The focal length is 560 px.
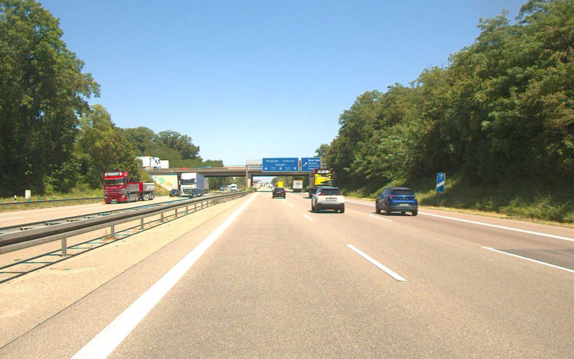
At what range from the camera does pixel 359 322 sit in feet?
21.2

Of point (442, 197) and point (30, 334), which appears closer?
point (30, 334)

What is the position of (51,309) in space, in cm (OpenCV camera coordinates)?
(-303, 159, 714)

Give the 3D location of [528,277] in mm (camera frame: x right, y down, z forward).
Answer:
(4307, 1675, 10043)

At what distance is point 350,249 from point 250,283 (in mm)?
5459

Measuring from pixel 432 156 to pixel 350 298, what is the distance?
2186 inches

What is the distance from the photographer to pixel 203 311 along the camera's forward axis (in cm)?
699

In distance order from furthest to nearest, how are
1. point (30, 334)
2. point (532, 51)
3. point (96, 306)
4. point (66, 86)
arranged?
point (66, 86)
point (532, 51)
point (96, 306)
point (30, 334)

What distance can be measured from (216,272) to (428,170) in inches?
2339

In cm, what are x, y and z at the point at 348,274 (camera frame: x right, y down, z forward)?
(112, 163, 1014)

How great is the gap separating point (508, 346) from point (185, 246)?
10282mm

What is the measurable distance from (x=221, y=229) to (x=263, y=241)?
194 inches

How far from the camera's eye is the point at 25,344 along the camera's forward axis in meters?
5.53

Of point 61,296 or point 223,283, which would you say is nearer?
point 61,296

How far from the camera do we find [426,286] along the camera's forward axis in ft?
29.7

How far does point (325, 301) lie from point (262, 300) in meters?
0.87

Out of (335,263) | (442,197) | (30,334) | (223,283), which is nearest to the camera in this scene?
(30,334)

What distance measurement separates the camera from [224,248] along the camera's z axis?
14188mm

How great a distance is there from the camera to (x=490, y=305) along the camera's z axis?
25.1ft

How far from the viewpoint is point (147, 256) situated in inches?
493

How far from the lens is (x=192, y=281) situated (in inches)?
365

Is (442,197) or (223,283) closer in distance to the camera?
(223,283)

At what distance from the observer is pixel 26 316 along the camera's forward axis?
6685 mm
